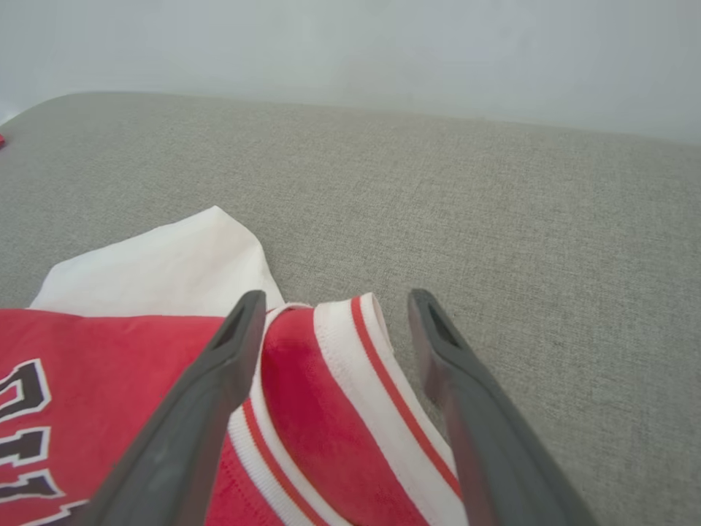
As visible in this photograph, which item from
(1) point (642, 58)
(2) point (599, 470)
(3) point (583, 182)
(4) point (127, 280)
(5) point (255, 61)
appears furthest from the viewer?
(5) point (255, 61)

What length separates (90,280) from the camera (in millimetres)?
166

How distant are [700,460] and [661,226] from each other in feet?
0.361

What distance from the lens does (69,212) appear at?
194 millimetres

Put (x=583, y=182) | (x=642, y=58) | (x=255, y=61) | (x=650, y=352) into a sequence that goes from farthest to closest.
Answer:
(x=255, y=61), (x=642, y=58), (x=583, y=182), (x=650, y=352)

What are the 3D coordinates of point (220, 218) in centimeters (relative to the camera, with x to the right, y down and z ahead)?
(-6.6, -2.3, 18.2)

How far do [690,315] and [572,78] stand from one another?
0.280m

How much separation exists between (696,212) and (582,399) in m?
0.134

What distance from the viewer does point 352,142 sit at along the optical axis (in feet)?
0.732

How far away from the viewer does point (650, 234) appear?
171 millimetres

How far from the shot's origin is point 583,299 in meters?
0.151

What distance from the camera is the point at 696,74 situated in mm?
294

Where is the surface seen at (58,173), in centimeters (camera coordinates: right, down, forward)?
(-18.2, -5.6, 21.6)

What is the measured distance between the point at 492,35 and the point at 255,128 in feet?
0.813

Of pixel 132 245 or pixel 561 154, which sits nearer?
pixel 132 245

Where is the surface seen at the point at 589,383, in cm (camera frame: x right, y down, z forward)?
(8.8, 4.4, 13.1)

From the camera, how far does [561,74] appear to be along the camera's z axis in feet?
1.092

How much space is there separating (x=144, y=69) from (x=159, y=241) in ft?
1.476

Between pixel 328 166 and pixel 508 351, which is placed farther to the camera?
pixel 328 166

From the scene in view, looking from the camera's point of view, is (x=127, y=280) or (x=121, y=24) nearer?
(x=127, y=280)

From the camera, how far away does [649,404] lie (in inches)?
4.95

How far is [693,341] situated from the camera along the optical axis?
5.45 inches

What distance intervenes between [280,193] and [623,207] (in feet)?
0.591
